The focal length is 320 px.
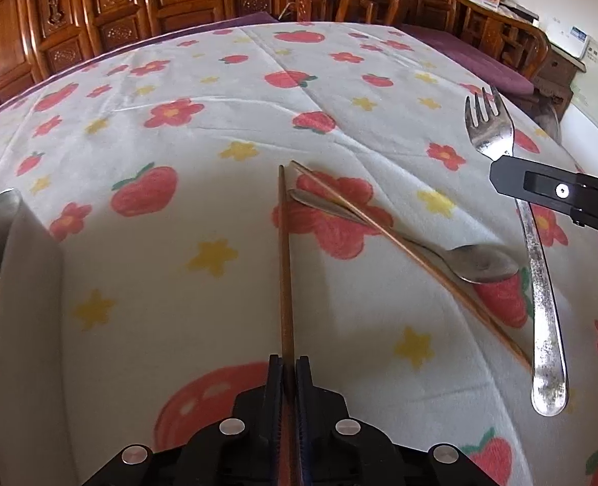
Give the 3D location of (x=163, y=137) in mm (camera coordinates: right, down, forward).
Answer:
(-110, -91, 233)

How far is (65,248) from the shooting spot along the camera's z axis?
0.538ft

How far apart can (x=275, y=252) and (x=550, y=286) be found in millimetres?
137

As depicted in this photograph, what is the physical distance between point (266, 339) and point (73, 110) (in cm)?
36.5

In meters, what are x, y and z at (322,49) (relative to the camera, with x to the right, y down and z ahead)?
(0.034, -0.271, 0.378)

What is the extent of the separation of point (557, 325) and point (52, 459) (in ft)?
0.729

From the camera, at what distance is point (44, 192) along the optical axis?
19.7cm

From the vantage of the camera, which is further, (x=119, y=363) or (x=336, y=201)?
(x=336, y=201)

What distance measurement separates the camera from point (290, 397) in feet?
0.369

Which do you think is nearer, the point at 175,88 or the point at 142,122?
the point at 142,122

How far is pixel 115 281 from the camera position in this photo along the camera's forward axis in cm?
15.1

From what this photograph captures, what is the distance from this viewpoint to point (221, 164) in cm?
21.0

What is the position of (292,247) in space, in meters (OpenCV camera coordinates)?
(-0.003, 0.002, 0.169)

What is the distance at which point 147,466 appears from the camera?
54 mm

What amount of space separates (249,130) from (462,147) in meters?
0.185

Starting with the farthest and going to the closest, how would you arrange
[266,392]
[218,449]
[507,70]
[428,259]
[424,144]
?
[507,70], [424,144], [428,259], [266,392], [218,449]

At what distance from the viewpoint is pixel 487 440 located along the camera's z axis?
10.9 cm

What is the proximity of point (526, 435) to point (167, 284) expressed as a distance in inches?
8.15

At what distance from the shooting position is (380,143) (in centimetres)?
23.6

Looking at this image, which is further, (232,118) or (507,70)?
(507,70)

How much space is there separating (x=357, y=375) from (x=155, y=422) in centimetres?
9.3

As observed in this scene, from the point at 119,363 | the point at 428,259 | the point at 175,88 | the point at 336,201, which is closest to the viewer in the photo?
the point at 119,363

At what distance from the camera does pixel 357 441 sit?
0.067m
